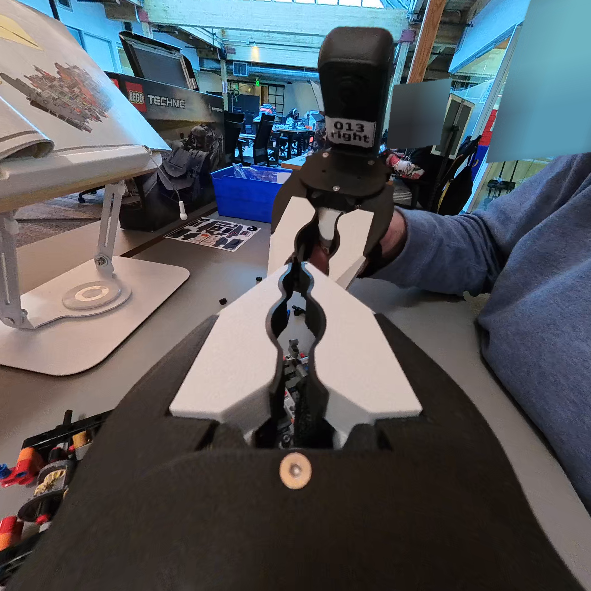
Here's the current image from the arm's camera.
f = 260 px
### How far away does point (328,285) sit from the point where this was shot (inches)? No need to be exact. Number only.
4

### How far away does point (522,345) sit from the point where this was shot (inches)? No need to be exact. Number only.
10

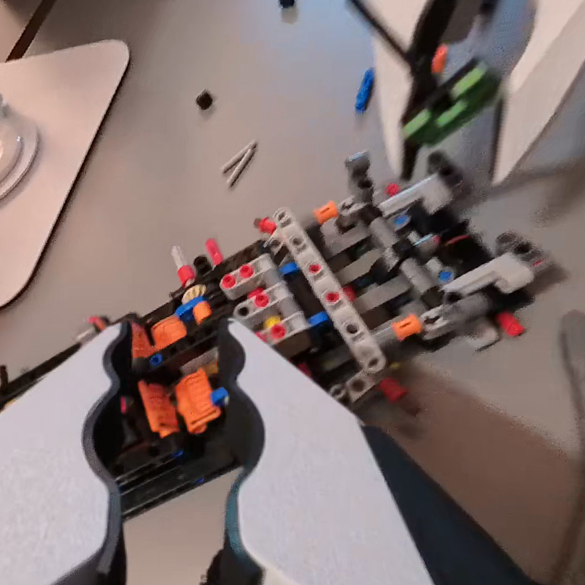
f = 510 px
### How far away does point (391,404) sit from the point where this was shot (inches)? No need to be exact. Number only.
8

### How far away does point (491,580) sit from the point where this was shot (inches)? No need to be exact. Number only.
3

